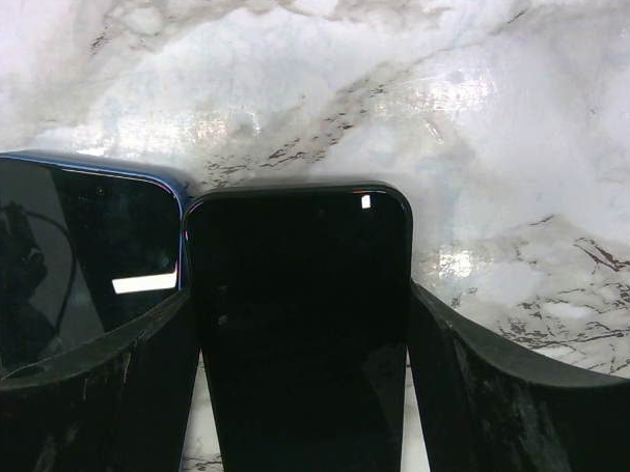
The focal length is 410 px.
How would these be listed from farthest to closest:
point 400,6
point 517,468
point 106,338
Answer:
point 400,6, point 106,338, point 517,468

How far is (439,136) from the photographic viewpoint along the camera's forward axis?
0.445ft

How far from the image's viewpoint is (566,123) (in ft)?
0.436

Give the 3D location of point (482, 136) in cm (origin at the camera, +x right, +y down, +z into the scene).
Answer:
(5.6, -3.3, 13.5)

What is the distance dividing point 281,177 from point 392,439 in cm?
11.2

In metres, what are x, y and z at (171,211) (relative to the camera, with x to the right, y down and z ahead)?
(-0.047, -0.008, 0.136)

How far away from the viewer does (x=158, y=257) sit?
0.460 feet

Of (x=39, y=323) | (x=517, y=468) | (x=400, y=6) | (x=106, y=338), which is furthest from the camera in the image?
(x=39, y=323)

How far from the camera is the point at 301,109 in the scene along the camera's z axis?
13.5cm

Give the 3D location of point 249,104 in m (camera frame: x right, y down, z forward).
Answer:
(-0.022, -0.043, 0.135)

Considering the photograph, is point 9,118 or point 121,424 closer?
point 121,424

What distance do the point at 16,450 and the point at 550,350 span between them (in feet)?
0.548

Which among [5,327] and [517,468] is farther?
[5,327]

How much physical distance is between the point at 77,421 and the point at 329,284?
0.268 ft

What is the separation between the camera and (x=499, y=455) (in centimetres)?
6.8

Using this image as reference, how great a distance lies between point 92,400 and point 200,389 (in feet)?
0.320

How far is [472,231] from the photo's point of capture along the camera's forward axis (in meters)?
0.144

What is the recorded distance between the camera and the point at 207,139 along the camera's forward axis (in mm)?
139

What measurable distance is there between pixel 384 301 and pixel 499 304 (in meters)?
0.048

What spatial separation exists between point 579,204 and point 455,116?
5.5cm

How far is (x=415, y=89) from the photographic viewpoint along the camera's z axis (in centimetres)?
13.2

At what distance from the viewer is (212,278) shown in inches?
5.26

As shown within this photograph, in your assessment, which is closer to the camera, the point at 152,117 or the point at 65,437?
the point at 65,437
